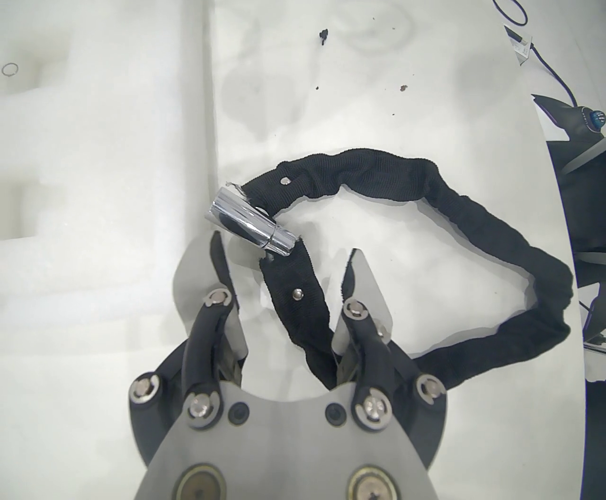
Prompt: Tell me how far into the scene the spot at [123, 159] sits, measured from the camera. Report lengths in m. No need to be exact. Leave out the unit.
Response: 0.12

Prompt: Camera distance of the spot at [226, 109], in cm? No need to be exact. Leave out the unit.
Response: 16

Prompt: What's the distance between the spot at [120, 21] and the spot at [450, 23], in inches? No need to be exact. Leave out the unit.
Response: 10

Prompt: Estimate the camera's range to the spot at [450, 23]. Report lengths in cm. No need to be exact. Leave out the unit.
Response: 18

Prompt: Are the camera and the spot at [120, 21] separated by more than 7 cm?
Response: yes

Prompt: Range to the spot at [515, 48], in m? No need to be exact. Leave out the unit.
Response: 0.19

